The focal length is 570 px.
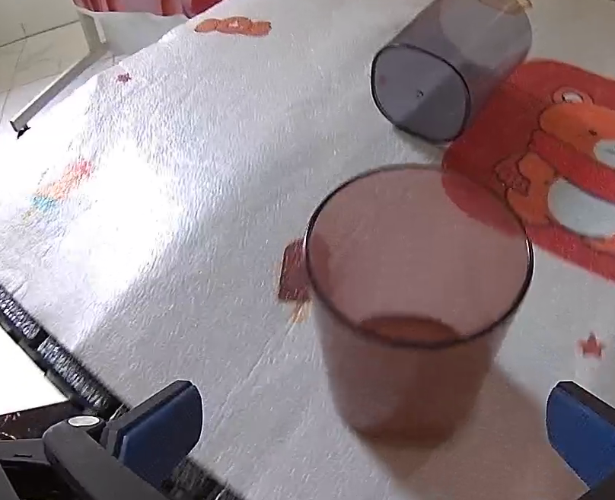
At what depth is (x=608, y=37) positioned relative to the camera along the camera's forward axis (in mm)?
393

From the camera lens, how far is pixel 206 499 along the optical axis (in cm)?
21.1

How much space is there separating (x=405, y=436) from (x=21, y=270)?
218mm

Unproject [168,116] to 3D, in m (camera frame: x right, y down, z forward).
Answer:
(-0.091, -0.086, 0.353)

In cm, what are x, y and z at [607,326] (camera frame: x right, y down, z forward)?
(14.0, 3.6, 23.9)

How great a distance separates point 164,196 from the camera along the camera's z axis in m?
0.308

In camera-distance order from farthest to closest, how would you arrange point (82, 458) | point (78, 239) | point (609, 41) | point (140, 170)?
point (609, 41) → point (140, 170) → point (78, 239) → point (82, 458)

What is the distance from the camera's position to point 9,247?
0.972ft

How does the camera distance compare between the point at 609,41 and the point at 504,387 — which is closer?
the point at 504,387

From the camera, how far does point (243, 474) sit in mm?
215

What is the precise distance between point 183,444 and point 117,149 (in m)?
0.248

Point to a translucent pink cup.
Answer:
(415, 293)

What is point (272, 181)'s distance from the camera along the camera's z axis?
30.8 centimetres

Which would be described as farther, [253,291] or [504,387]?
[253,291]

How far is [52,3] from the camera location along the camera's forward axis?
1.427 meters

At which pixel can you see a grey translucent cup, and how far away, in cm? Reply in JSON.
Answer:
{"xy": [450, 58], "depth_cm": 27.3}

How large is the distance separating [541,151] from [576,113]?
0.052 m

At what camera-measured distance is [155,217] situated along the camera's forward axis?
29.9cm

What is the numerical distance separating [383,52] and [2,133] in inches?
47.04
